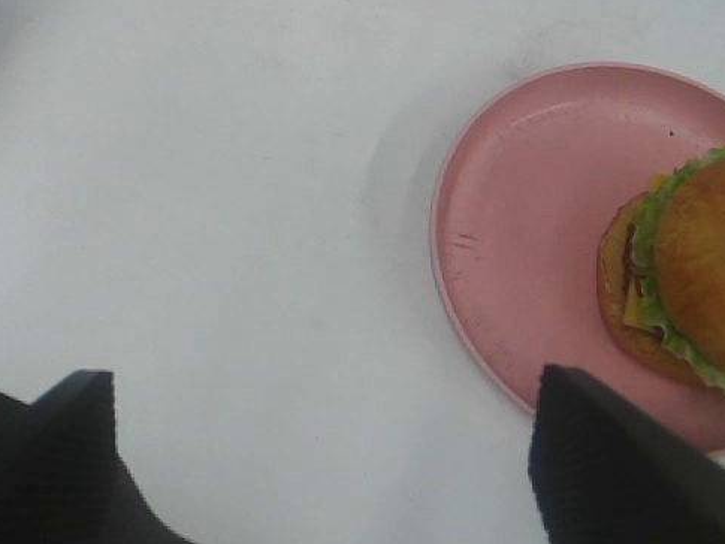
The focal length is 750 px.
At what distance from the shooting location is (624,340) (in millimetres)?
378

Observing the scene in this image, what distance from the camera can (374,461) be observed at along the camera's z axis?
362 mm

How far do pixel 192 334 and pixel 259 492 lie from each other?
0.083m

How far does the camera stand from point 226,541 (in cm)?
34.6

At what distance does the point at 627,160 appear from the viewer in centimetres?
41.8

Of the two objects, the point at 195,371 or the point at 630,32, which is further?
the point at 630,32

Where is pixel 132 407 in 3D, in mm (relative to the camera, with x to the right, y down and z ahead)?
(-112, 65, 362)

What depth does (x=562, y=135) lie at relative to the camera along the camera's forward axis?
1.372 ft

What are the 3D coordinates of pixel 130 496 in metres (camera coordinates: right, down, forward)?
(-0.107, 0.103, 0.347)

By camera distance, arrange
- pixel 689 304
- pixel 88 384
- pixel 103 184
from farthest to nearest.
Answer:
pixel 103 184, pixel 689 304, pixel 88 384

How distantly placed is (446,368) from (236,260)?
0.120 m

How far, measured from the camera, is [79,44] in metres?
0.409

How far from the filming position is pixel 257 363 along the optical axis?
37.1 cm

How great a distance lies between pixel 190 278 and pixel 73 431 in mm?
287

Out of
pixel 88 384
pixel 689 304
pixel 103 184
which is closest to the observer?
pixel 88 384

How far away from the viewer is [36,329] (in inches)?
14.49

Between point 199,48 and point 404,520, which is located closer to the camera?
point 404,520

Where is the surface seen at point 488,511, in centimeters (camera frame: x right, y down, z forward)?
(5.8, 11.1, 36.1)

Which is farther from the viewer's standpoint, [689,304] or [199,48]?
[199,48]

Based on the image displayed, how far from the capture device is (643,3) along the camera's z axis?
45.4 cm

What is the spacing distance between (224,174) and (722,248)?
240 mm

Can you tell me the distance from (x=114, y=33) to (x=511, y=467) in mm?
314

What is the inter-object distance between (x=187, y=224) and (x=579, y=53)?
0.248 m
